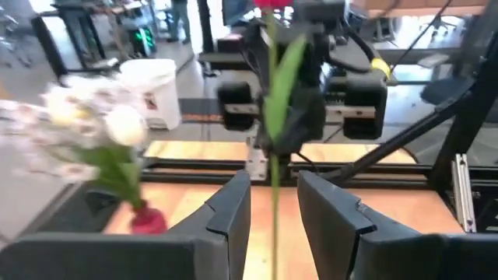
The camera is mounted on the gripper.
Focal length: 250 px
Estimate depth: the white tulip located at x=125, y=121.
0.283 m.
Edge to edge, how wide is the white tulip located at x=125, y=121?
0.046 m.
